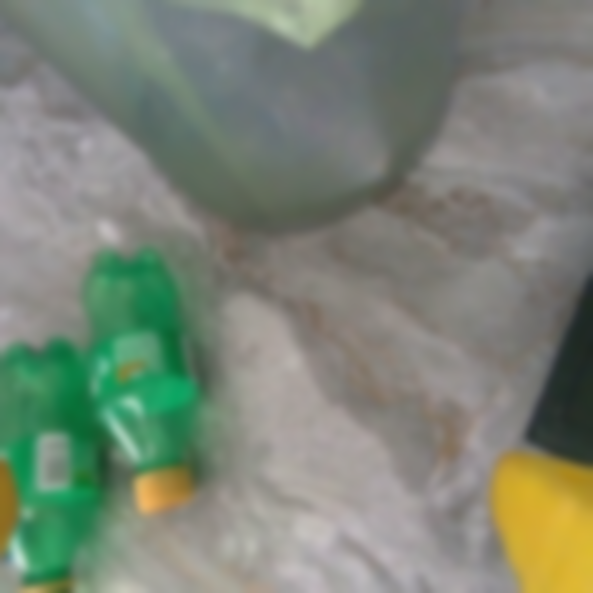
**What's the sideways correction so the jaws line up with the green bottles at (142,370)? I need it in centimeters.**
left by 5.8 cm

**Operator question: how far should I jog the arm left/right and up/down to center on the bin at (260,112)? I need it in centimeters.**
right by 0.5 cm and up by 5.4 cm

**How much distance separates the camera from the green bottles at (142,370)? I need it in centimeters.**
26.4 cm

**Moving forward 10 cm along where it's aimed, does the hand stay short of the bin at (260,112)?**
yes

